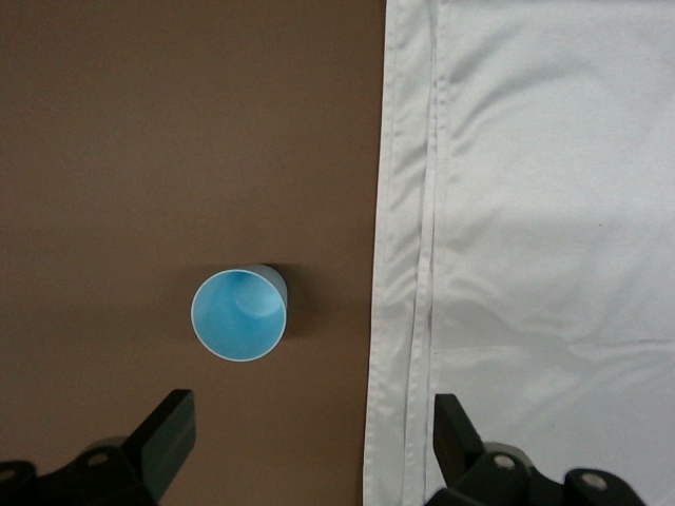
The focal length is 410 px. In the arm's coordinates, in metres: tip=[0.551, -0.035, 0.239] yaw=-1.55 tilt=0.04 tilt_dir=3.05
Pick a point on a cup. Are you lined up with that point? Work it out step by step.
Cup: pixel (239, 315)
Going straight down, the gripper lands at: (331, 289)
Error right in the image ≈ -0.089 m
Error up in the image ≈ -0.022 m
Image right, in the arm's axes = (cos(yaw), sin(yaw)) = (cos(-1.55), sin(-1.55)) = (0.021, -1.000)
Image up, in the arm's axes = (-sin(yaw), cos(yaw)) = (1.000, 0.021)
Move = error right · image right + error up · image up = -0.089 · (0.021, -1.000) + (-0.022) · (1.000, 0.021) = (-0.024, 0.089) m
Goal = tip + move = (0.551, -0.035) + (-0.024, 0.089) = (0.527, 0.054) m
Distance to move = √((-0.024)² + 0.089²) = 0.092 m
Lined up (within 0.02 m)? 0.092 ≥ 0.02, so no
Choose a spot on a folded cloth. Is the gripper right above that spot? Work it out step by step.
Folded cloth: pixel (550, 265)
Going straight down, the gripper lands at: (331, 289)
Error right in the image ≈ 0.215 m
Error up in the image ≈ 0.022 m
Image right, in the arm's axes = (cos(yaw), sin(yaw)) = (cos(-1.55), sin(-1.55)) = (0.021, -1.000)
Image up, in the arm's axes = (-sin(yaw), cos(yaw)) = (1.000, 0.021)
Move = error right · image right + error up · image up = 0.215 · (0.021, -1.000) + 0.022 · (1.000, 0.021) = (0.027, -0.215) m
Goal = tip + move = (0.551, -0.035) + (0.027, -0.215) = (0.578, -0.250) m
Distance to move = √(0.027² + (-0.215)²) = 0.217 m
Lined up (within 0.02 m)? 0.217 ≥ 0.02, so no
